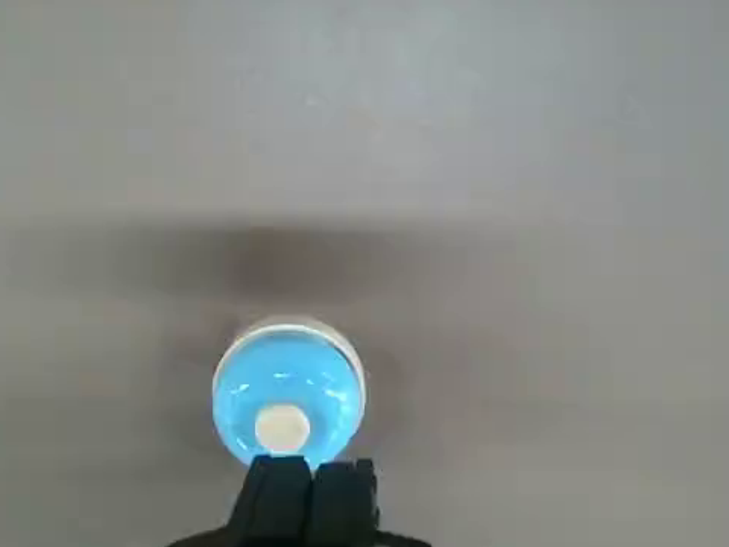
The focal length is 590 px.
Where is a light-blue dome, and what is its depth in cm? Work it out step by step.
Position in the image: (287, 394)
Opposite edges: (213, 393), (366, 393)
Apparent span = 366 - 213 = 153 px
Physical span: about 6.0 cm
Distance = focal length * physical span / apparent span = 590 * 6.0 / 153 = 23.1 cm
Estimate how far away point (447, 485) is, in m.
0.263
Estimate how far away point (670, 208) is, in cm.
23.7
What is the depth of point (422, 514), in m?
0.266
